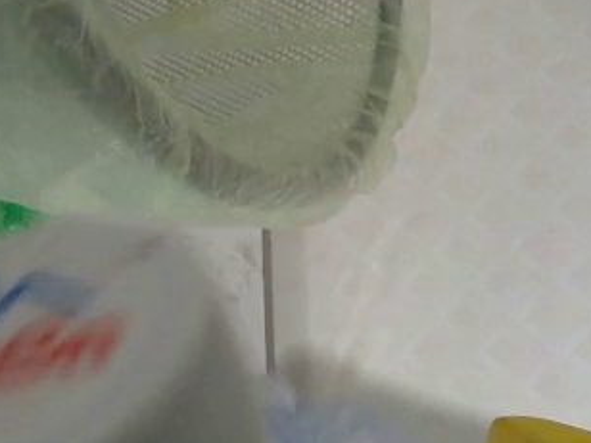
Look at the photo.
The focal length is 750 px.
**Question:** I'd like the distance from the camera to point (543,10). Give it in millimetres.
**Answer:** 766

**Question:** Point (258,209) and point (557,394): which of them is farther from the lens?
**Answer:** point (557,394)

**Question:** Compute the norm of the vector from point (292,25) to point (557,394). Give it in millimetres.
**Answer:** 555

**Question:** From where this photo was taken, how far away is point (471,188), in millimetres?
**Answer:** 778

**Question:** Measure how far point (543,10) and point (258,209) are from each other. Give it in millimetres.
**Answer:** 681

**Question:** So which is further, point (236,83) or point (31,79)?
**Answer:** point (236,83)

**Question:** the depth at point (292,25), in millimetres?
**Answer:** 282

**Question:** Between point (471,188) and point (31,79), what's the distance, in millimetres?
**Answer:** 697

